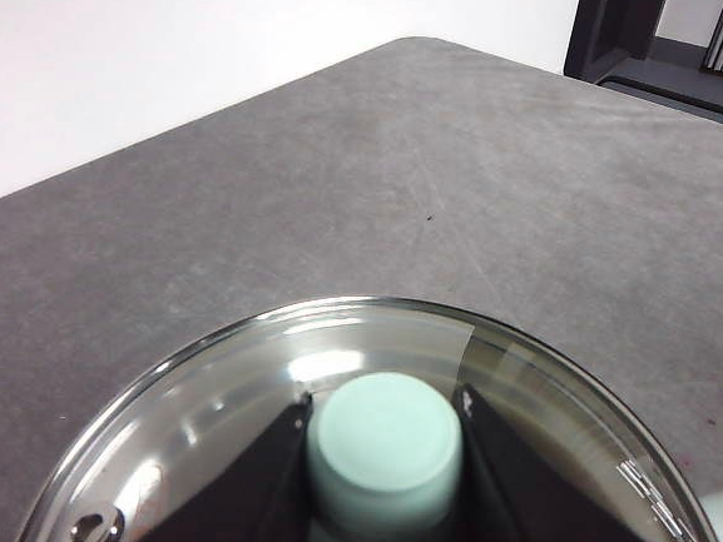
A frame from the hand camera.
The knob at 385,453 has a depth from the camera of 10.0 cm.
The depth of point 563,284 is 42.3 cm.
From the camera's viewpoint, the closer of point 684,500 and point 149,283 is point 684,500.
